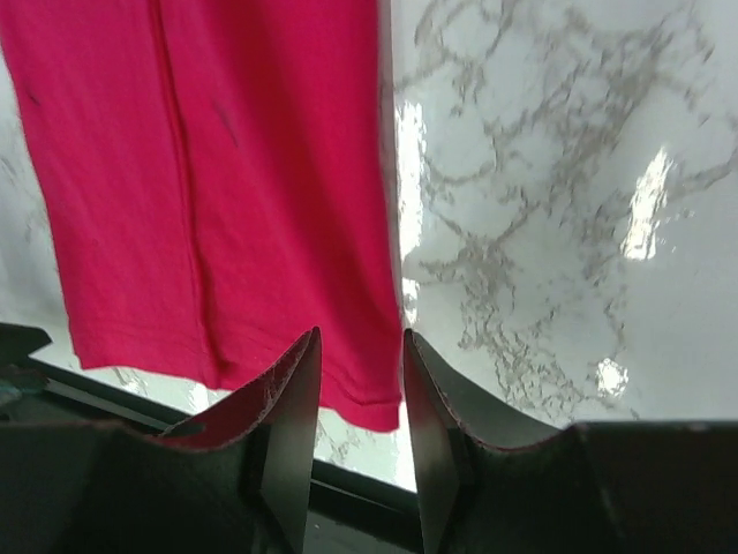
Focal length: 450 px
[request] Which is nearer to us in this shot, the point at column 261, row 299 or the point at column 321, row 192?
A: the point at column 321, row 192 B: the point at column 261, row 299
[reply] A
[request] Range to the point at column 254, row 104?
A: 0.170 m B: 0.579 m C: 0.256 m D: 0.385 m
[reply] A
[request] Please determine whether the point at column 654, row 135 is closer to the camera than the point at column 158, row 302.
A: Yes B: No
[reply] A
[request] Distance of the point at column 573, row 37 from camera < 0.086 m?
A: No B: Yes
[reply] A
